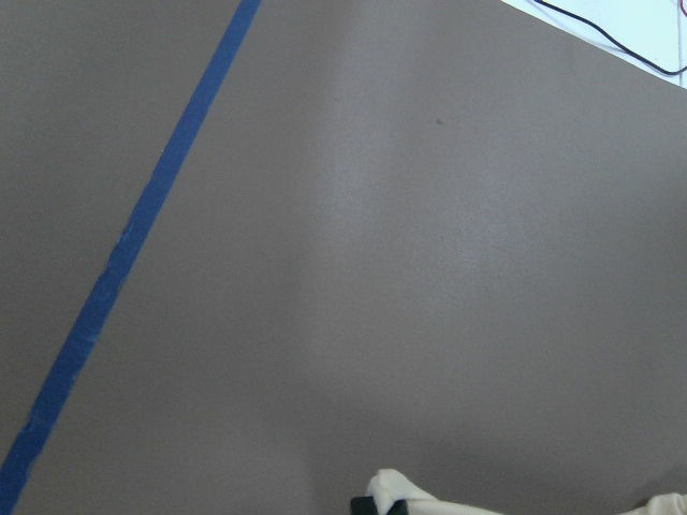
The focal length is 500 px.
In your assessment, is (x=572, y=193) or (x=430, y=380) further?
(x=572, y=193)

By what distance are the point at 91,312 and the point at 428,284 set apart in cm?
15.0

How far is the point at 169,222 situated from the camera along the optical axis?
21.9 cm

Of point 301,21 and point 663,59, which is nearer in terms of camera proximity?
point 301,21

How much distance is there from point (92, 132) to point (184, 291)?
0.084 m

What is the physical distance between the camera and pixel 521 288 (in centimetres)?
26.0

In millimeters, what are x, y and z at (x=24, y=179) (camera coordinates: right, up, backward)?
(-134, 34, -208)

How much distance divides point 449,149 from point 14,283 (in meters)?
0.217

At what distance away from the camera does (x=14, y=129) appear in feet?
0.702

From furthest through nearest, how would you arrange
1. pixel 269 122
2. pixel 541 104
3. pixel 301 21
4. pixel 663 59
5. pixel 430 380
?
1. pixel 663 59
2. pixel 541 104
3. pixel 301 21
4. pixel 269 122
5. pixel 430 380

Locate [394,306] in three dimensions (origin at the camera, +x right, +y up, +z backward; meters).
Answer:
(0.024, -0.022, -0.236)

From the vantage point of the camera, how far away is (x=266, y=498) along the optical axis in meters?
0.194

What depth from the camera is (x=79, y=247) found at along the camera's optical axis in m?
0.205

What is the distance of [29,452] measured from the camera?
17.7 cm

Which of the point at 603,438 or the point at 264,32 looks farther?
the point at 264,32

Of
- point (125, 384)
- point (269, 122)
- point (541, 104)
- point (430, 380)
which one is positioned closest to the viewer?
point (125, 384)

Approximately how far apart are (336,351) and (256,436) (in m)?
0.049

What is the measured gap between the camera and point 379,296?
236mm

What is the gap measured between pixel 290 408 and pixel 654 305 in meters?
0.214

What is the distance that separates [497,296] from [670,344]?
0.108 meters

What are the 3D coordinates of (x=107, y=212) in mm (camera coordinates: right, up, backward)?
(-101, 20, -213)

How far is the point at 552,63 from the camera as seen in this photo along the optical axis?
1.068ft

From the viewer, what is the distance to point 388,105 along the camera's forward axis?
27.5 cm
